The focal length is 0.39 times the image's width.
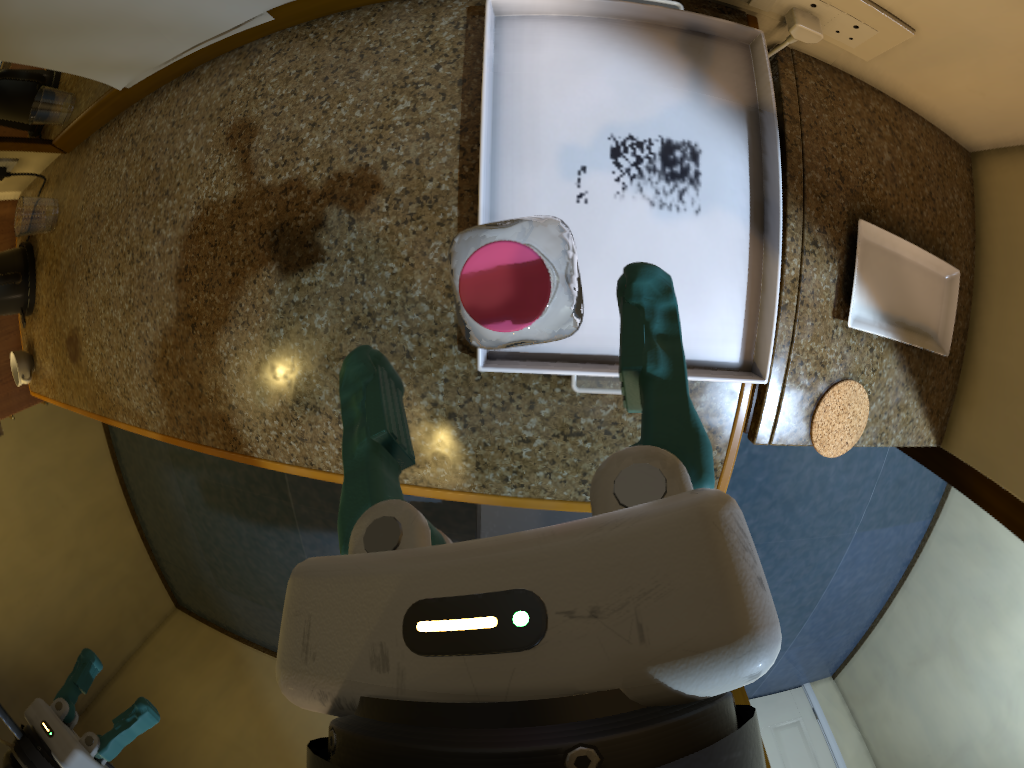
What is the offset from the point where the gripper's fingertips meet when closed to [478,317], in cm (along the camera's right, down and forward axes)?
(-0.8, -0.5, 0.8)

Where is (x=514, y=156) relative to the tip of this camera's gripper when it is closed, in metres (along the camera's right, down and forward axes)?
(0.006, -0.174, 0.174)

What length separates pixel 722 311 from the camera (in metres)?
0.315

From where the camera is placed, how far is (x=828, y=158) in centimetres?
28.7

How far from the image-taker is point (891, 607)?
1.251 meters

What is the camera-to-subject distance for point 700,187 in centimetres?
28.7

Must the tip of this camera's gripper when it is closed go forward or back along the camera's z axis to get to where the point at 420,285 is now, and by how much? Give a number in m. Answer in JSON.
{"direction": "forward", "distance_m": 0.217}

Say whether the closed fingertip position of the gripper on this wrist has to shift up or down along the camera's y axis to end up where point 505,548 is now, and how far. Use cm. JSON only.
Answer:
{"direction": "down", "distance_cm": 3.8}

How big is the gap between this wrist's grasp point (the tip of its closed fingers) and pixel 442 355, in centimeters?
24.0

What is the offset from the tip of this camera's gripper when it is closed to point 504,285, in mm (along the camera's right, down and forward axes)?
(1, -15, 5)

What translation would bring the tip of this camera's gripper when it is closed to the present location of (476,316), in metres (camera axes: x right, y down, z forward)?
(-0.008, -0.005, 0.008)

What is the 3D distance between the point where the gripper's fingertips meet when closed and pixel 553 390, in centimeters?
23.7

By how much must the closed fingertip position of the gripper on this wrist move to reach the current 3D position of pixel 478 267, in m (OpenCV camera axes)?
(-0.007, -0.021, 0.004)

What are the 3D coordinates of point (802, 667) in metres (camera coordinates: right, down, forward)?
(1.719, 1.678, 1.467)

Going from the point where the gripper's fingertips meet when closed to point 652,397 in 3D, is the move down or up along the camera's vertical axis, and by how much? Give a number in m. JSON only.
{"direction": "down", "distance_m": 0.020}

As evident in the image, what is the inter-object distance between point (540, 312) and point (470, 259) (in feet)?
0.095

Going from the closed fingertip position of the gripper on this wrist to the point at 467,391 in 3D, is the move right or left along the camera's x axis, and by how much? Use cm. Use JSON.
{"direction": "left", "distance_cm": 3.7}

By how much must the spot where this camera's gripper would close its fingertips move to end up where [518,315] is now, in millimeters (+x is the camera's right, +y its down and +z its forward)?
(6, -6, 7)

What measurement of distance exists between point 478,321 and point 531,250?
2.9cm
